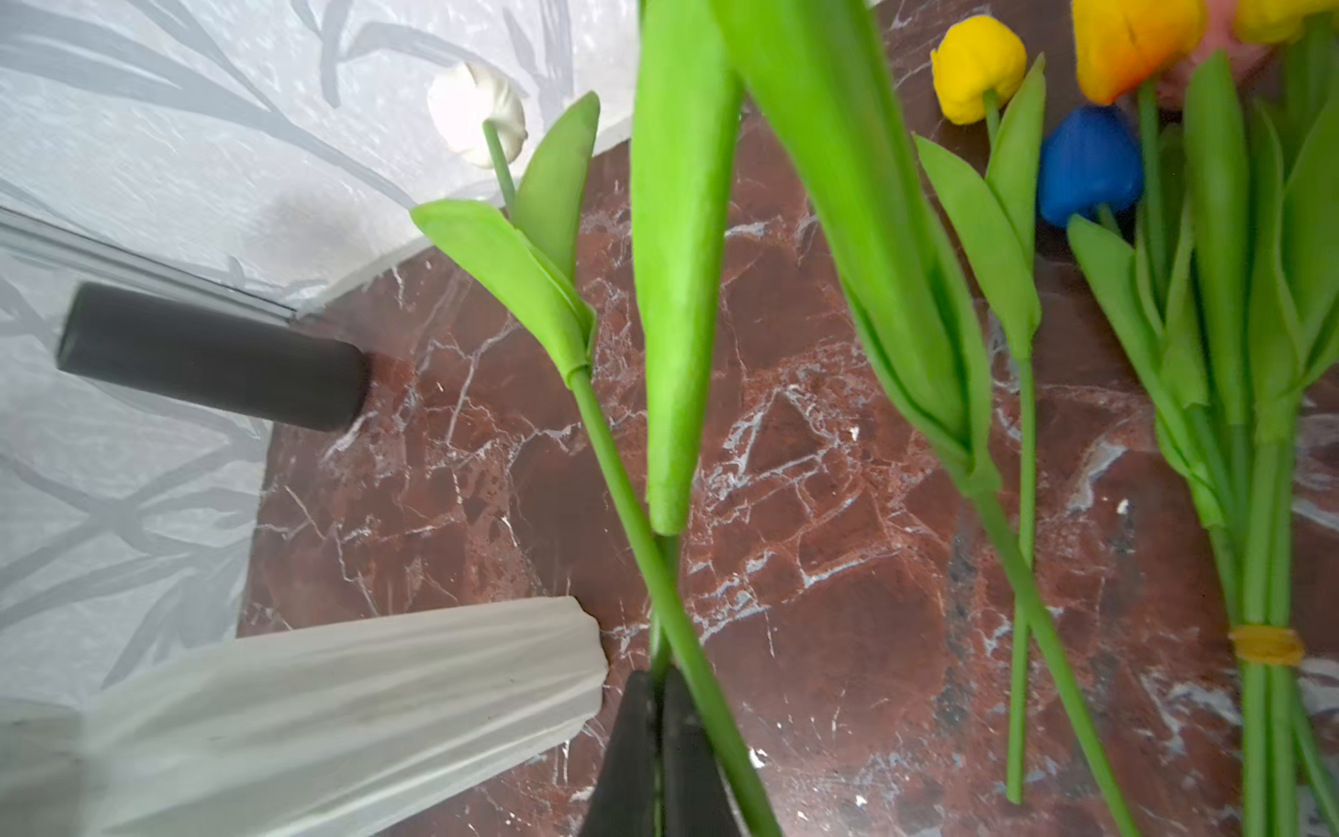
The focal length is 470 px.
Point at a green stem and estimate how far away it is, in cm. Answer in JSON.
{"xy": [718, 719], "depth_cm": 7.5}
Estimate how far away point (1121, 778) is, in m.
0.172
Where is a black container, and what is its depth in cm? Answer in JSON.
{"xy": [178, 350], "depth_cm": 41.5}
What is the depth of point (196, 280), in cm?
65.7
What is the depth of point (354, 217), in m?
0.544
